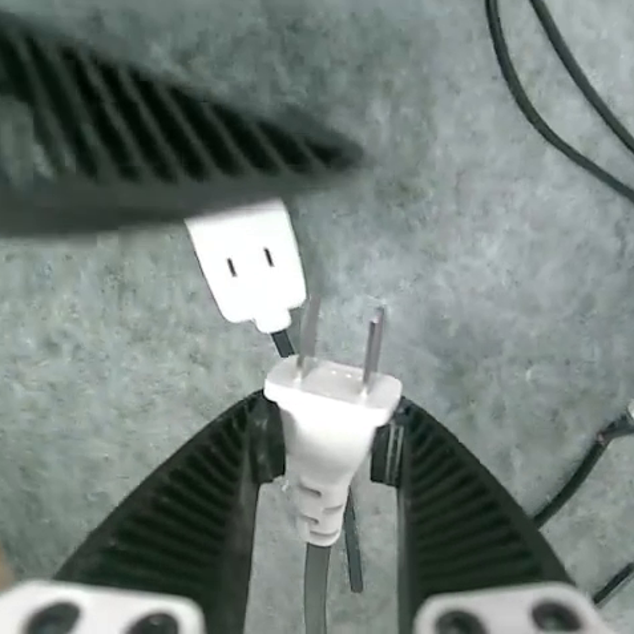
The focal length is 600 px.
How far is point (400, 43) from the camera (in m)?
0.19
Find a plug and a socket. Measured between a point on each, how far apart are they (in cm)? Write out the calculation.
Plug: at (330, 384), depth ≈ 11.5 cm
Socket: at (245, 265), depth ≈ 18.7 cm
Gap across the image ≈ 4.2 cm
Depth gap = 18.7 − 11.5 = 7.2 cm
Total distance = √(gap across the image² + depth gap²) = √(4.2² + 7.2²) = 8.3 cm
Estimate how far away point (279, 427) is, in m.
0.12
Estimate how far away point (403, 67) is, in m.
0.19
